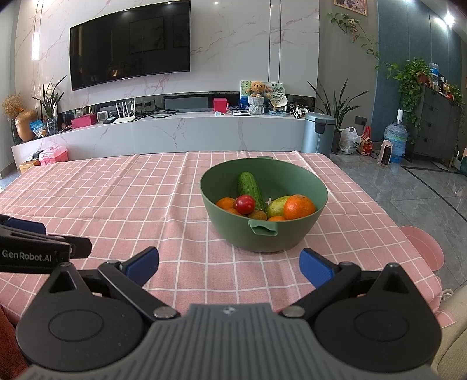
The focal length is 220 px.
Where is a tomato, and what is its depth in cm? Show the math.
Location: (244, 204)
Opposite edges: (234, 204), (255, 204)
Size in pixels = 255 − 234 = 21 px
Physical size ≈ 2.7 cm
Depth = focal length × physical size / size in pixels = 220 × 2.7 / 21 = 28.3 cm
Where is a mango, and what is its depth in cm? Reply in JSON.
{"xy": [277, 206], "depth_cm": 30.7}
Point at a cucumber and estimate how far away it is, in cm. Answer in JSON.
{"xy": [249, 188], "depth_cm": 35.3}
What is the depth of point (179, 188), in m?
0.455
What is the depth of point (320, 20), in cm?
140.6
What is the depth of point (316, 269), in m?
0.105
